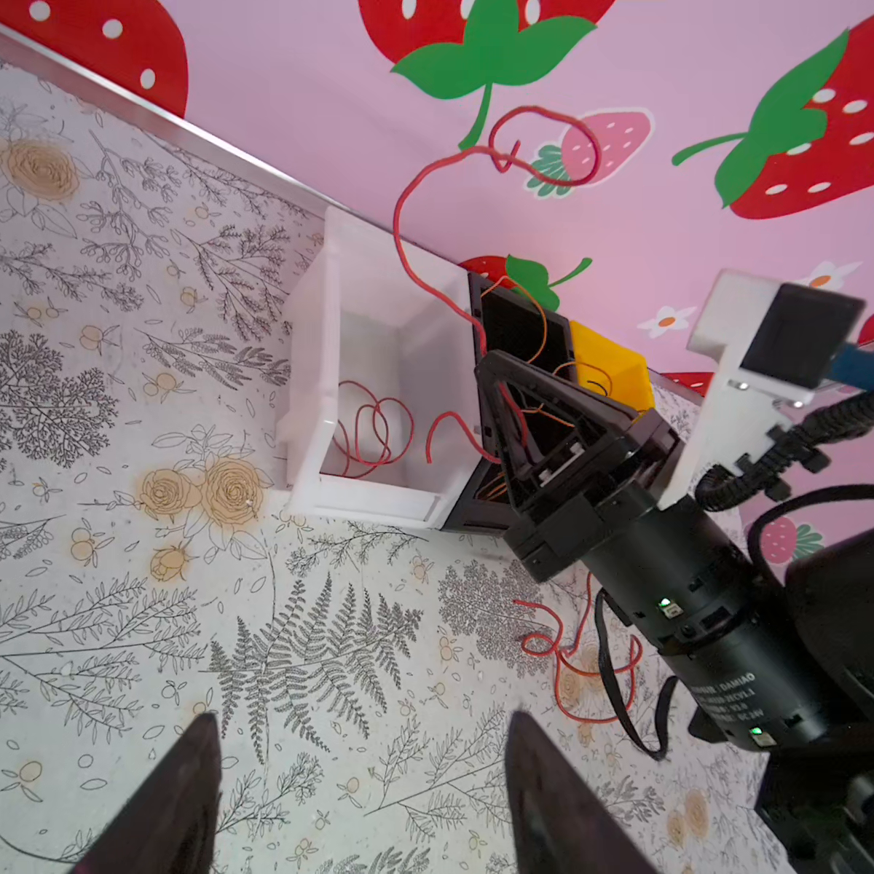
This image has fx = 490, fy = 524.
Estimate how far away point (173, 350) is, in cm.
31.9
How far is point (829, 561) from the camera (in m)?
0.184
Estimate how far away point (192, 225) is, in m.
0.350
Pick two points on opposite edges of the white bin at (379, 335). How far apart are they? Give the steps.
Physical span: about 18.3 cm
Opposite edges: (371, 521), (394, 246)
Span in pixels = sqrt((394 - 371)^2 + (521 - 246)^2) = 276 px
